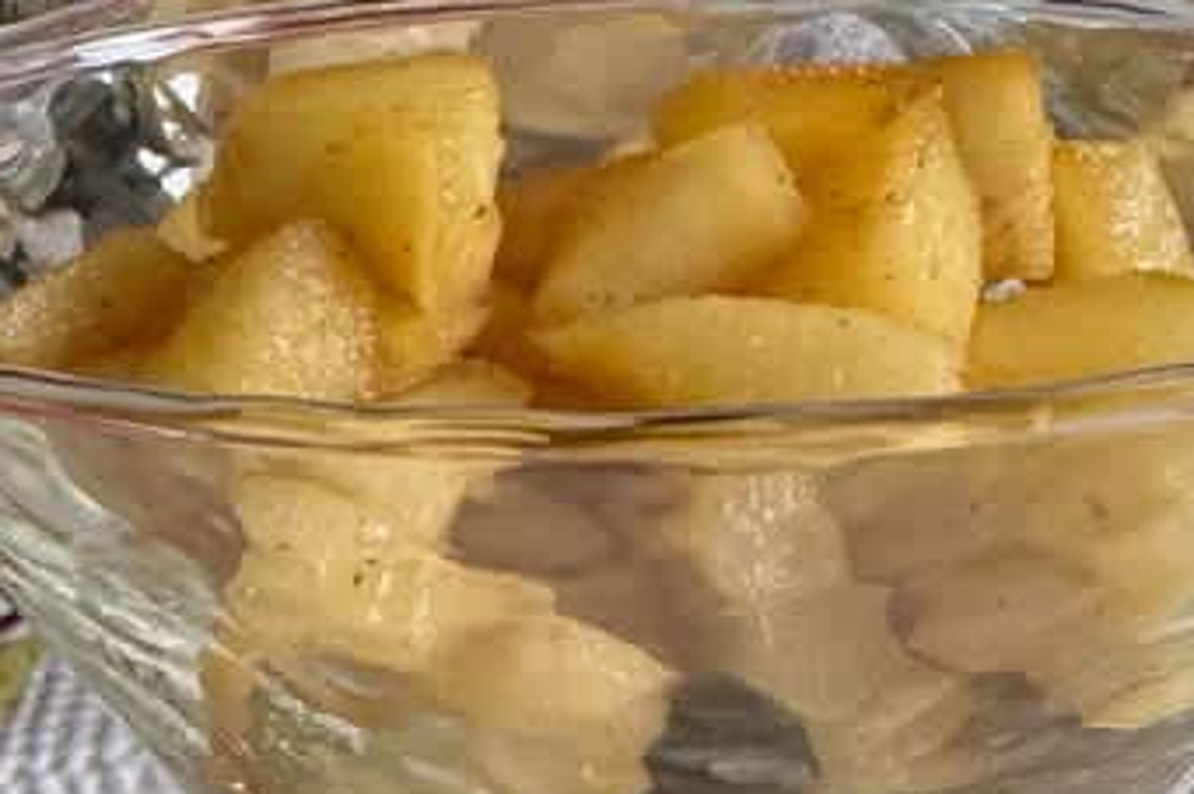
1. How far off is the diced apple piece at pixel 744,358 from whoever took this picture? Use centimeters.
25.4 centimeters
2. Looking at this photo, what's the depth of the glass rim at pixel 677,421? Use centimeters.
23.2 centimeters
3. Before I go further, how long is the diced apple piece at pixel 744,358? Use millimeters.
24 millimeters
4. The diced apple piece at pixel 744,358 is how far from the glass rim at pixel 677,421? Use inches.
0.9 inches
